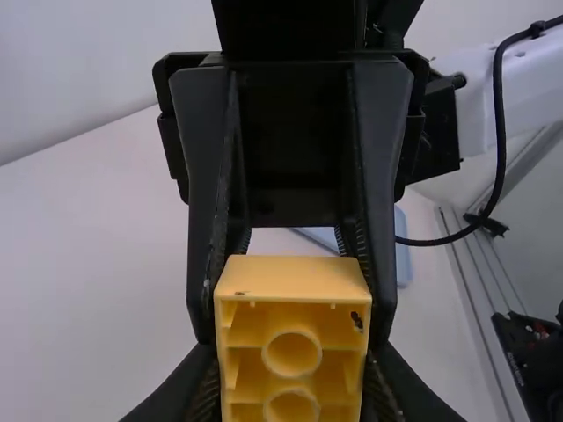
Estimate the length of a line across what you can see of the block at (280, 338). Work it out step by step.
Real size: about 3.0 cm
Opposite edges: (216, 338), (367, 338)
Size in pixels = 367 - 216 = 151 px
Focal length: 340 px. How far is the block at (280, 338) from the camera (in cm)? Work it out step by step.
Depth = focal length * real size / size in pixels = 340 * 3.0 / 151 = 6.8 cm
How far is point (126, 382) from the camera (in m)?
0.27
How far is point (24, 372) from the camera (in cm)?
25.0
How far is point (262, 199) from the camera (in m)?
0.14
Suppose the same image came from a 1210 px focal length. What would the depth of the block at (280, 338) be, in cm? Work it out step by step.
Depth = focal length * real size / size in pixels = 1210 * 3.0 / 151 = 24.0 cm
